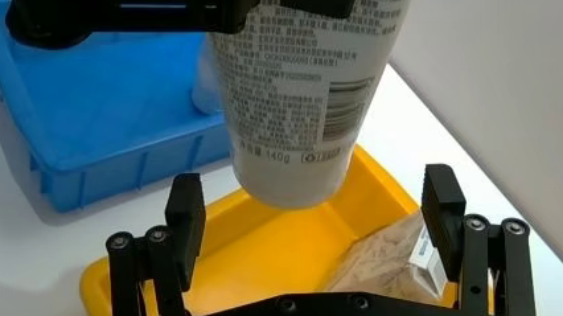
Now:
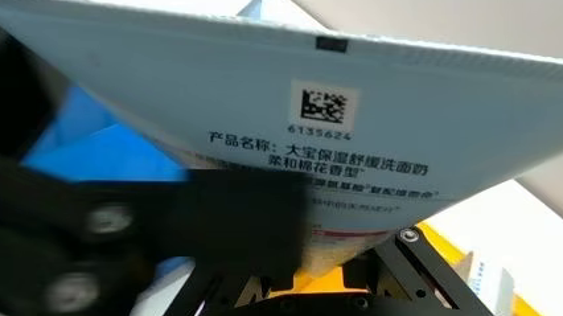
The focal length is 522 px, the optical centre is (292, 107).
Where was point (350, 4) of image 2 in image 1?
out of view
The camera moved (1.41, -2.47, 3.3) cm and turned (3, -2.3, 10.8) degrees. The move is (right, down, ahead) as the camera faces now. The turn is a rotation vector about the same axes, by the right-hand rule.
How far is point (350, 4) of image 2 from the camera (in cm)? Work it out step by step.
In image 1: out of view, so can't triangulate
Estimated depth ~ 62.8 cm
